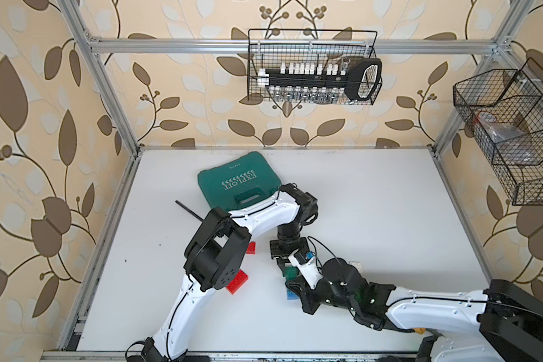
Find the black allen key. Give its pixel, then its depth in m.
(199, 217), 1.035 m
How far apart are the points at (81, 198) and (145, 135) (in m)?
0.379
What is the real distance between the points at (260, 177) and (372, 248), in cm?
42.3
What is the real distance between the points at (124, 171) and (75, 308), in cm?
51.2
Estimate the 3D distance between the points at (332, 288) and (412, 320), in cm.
15.5
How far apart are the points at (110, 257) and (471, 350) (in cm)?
92.2
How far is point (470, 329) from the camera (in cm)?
48.6
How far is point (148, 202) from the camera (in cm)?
107.7
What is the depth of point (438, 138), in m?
1.216
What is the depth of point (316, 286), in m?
0.737
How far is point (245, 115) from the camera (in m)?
1.140
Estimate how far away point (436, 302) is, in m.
0.531
